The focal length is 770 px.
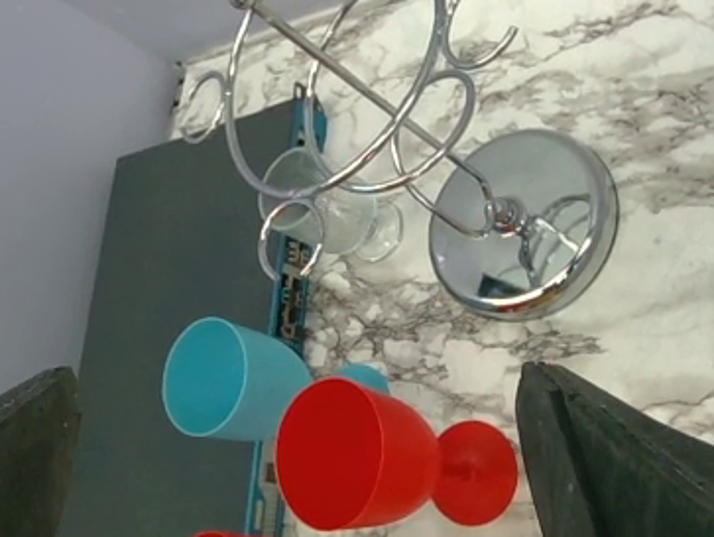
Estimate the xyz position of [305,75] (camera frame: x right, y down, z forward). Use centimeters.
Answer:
(-5.3, -19.9, 80.0)

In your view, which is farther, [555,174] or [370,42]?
[370,42]

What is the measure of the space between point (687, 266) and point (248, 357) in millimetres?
292

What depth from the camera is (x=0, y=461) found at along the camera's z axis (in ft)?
0.37

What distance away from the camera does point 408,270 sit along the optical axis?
64.9 centimetres

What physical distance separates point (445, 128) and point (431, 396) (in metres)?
0.23

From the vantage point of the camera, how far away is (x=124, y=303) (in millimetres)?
815

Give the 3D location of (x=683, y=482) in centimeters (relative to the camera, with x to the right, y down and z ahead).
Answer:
(3.7, 2.4, 8.7)

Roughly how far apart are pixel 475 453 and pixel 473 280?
128mm

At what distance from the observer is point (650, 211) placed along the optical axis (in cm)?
53.4

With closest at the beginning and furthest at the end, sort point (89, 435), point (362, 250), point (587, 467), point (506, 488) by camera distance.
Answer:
point (587, 467) < point (506, 488) < point (362, 250) < point (89, 435)

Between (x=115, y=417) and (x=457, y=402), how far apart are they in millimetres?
375

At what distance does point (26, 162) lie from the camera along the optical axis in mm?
838

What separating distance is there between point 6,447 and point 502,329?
49.2 centimetres

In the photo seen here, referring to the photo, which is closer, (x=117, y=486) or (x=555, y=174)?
(x=555, y=174)

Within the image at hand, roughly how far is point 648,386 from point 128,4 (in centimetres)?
68.9

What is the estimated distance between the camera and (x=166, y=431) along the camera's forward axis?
28.25 inches

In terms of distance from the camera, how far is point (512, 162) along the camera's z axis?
59.2 centimetres

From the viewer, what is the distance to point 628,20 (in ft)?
1.92

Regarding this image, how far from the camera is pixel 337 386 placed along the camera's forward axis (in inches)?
17.80

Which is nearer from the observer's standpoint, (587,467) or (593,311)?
(587,467)

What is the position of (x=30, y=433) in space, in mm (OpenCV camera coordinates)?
(-53, 27, 123)

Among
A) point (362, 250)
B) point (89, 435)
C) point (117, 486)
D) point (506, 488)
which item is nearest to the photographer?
point (506, 488)
